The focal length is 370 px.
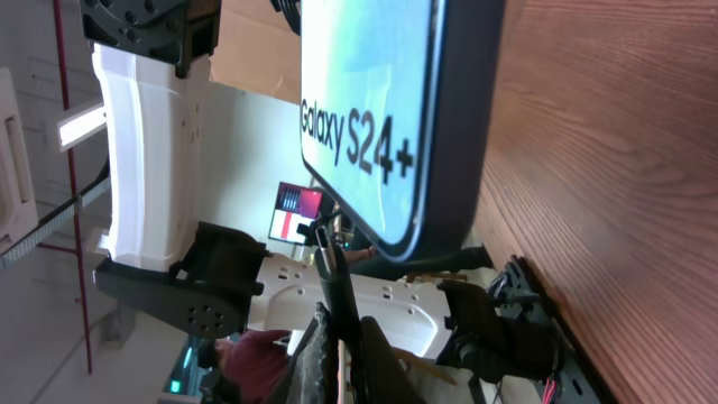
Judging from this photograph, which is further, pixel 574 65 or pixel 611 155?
pixel 574 65

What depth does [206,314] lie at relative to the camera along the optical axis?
0.318 m

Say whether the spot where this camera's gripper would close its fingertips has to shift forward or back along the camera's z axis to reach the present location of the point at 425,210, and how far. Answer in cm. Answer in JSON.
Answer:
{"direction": "back", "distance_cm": 5.4}

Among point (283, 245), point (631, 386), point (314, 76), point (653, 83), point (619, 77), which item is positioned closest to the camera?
point (314, 76)

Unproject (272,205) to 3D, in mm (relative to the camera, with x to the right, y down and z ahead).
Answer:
(-992, 65, 4320)

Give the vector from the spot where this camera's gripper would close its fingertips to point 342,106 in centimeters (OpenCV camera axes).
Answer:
(-0.2, -5.2, -3.0)

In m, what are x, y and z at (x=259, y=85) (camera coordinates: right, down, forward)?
(-0.229, -0.272, 0.865)

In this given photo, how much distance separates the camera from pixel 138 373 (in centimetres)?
471.6

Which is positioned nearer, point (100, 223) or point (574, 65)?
point (574, 65)

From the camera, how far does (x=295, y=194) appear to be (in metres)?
3.719

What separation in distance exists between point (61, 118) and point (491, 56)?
13.055ft

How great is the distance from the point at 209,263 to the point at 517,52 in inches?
27.11

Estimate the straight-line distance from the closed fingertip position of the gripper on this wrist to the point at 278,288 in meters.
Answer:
0.257

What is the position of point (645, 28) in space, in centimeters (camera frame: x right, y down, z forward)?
(34.3, -20.4, 42.8)

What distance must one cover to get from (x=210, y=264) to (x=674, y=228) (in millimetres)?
433

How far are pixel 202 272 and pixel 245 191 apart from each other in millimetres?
4113

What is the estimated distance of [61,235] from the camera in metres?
3.996

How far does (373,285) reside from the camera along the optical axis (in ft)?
1.209

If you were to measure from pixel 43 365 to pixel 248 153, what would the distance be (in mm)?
3446

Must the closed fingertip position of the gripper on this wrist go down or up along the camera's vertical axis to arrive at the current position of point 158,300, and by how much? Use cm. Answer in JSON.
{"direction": "down", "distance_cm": 5.0}

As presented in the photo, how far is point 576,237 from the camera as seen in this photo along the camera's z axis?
1.476ft

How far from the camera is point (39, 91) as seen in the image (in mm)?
3322

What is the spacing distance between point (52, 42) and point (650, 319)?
14.784 feet

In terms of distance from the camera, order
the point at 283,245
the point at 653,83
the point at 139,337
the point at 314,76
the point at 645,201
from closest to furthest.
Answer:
the point at 314,76 < the point at 645,201 < the point at 653,83 < the point at 283,245 < the point at 139,337

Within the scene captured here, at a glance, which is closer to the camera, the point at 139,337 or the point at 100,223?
the point at 100,223

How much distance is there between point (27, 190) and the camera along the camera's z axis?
9.563 ft

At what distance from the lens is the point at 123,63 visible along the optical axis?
22.1cm
